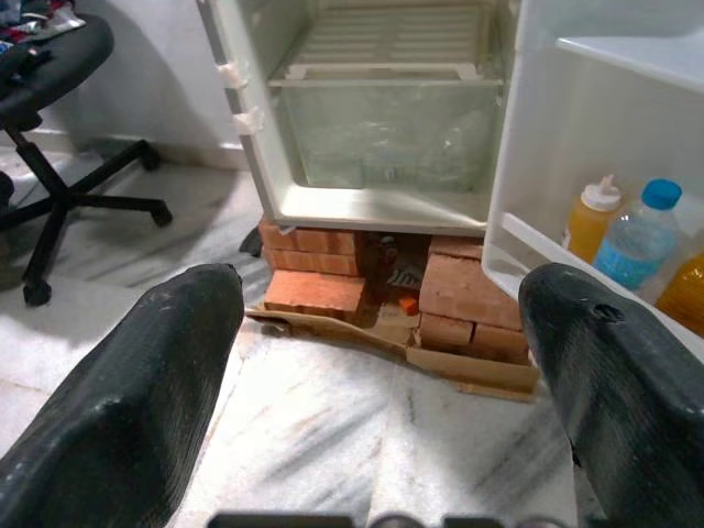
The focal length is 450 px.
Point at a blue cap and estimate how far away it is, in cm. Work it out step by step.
Position in the image: (661, 195)
Endpoints: (661, 179), (661, 209)
Span in the image = 209 − 179 = 30 px
True span ≈ 2.7 cm
Distance = focal length × true span ÷ span in the image = 450 × 2.7 ÷ 30 = 40.5 cm
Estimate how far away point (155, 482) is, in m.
0.064
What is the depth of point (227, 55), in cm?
62.5
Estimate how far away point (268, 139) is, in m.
0.769
